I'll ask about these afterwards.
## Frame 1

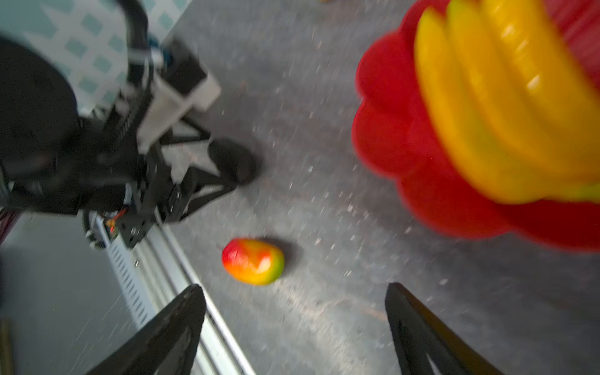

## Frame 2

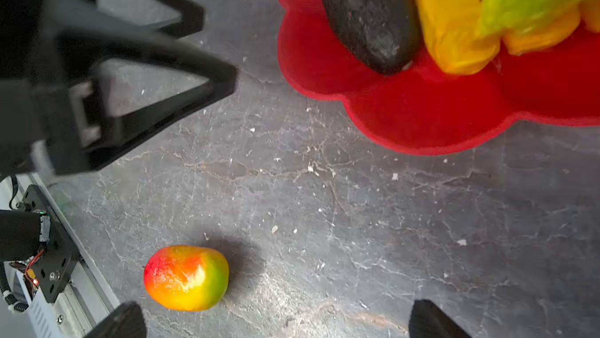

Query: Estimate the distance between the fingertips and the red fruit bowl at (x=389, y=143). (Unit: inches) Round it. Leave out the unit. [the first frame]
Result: 8
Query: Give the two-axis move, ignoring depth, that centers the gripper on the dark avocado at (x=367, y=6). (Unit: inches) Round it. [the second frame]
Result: 2 right; 3 up
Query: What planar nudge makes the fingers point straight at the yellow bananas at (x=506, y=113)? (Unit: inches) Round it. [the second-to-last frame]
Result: 8 right; 2 up
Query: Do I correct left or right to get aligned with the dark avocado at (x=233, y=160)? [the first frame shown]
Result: left
